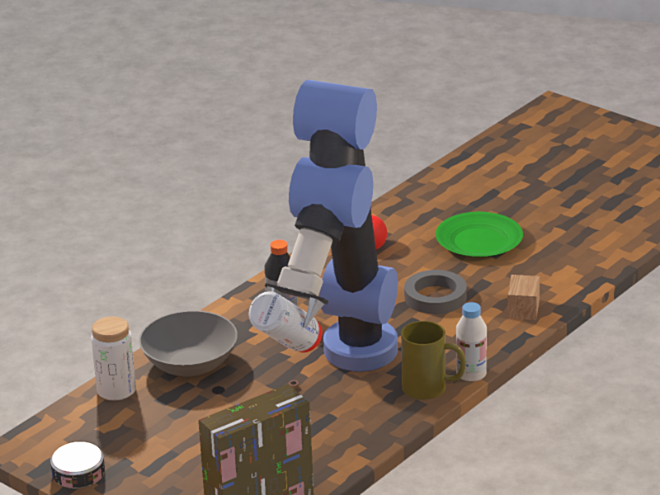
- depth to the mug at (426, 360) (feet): 12
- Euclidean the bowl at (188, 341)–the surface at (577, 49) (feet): 10
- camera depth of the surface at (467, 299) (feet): 13
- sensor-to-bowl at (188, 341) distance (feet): 12
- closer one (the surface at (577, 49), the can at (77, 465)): can at (77, 465)
